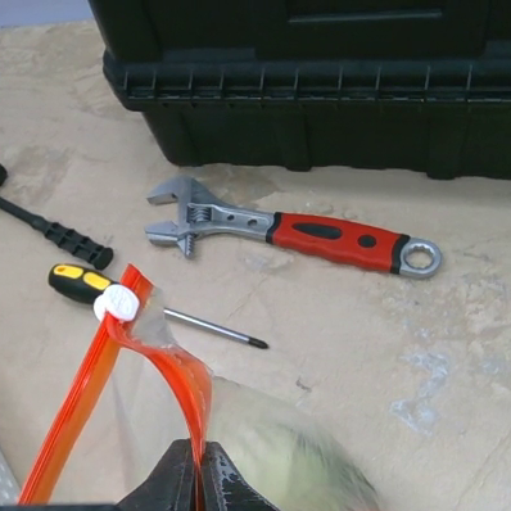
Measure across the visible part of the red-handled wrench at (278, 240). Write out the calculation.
Physical span ≈ 20.5 cm
Endpoints: (178, 214), (417, 278)
Apparent span = √((417 - 178)² + (278 - 214)²) = 247 px
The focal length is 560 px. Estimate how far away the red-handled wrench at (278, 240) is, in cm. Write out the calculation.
Depth = focal length × physical span / apparent span = 560 × 20.5 / 247 = 46.5 cm
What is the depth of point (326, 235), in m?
0.439
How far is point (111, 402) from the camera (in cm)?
43.4
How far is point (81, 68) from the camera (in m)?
0.656
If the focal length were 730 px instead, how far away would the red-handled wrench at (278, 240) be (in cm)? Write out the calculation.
Depth = focal length × physical span / apparent span = 730 × 20.5 / 247 = 60.6 cm
